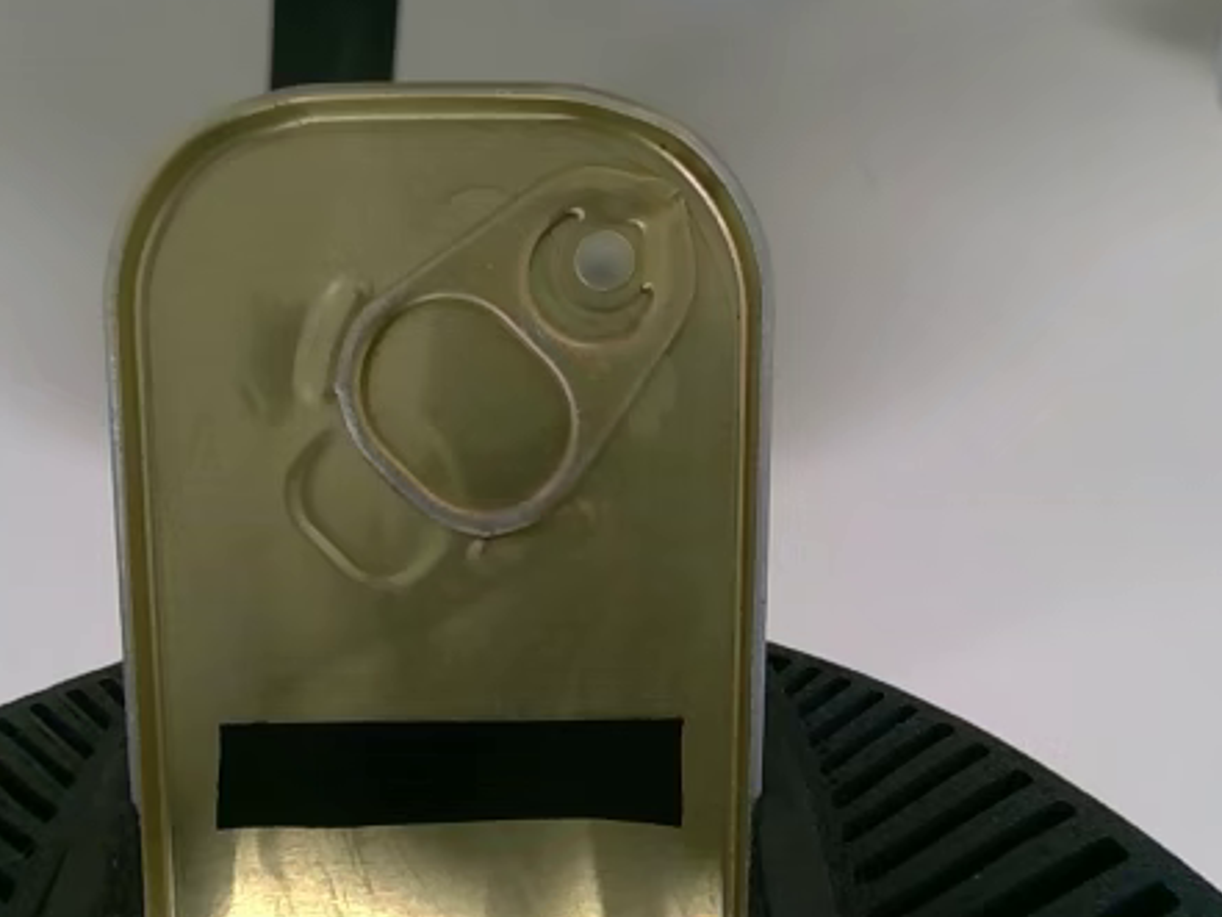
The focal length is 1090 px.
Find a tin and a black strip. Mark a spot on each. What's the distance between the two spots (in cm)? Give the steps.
Tin: at (439, 333), depth ~ 8.8 cm
Black strip: at (519, 768), depth ~ 9.2 cm
Offset in the image plane ~ 3.6 cm
Depth offset = 9.2 - 8.8 = 0.4 cm
Straight-line distance = sqrt(offset in the image plane**2 + depth offset**2) = sqrt(3.6**2 + 0.4**2) = 3.6 cm
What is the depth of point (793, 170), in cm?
16.7
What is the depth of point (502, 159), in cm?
8.6
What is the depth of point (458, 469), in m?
0.09
